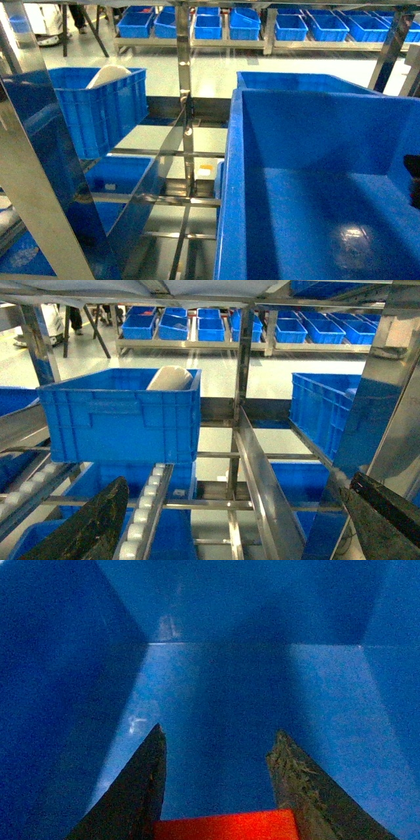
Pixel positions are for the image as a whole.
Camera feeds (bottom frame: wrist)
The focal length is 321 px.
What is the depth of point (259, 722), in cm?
31.7
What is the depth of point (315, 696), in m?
0.333
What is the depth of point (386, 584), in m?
0.310
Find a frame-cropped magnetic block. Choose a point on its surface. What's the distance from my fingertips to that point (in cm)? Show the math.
Where the fingertips would meet: pixel (218, 739), depth ≈ 10.1 cm
Frame-cropped magnetic block: pixel (228, 830), depth ≈ 7.1 cm
Ahead = object depth - fingertip depth = 7.1 - 10.1 = -3.0 cm
Right of the fingertips ≈ 0.0 cm
Down from the fingertips ≈ 1.3 cm
Total distance = sqrt(ahead^2 + right^2 + down^2) = sqrt((-3.0)^2 + 0.0^2 + 1.3^2) = 3.3 cm
